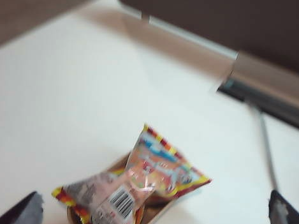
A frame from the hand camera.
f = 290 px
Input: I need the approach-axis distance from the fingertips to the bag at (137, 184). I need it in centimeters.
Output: Around 18.6 centimeters to go.
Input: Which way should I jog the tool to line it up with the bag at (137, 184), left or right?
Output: Left, judging by the image.
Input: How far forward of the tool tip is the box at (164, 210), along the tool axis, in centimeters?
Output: Looks like 22.1 centimeters.
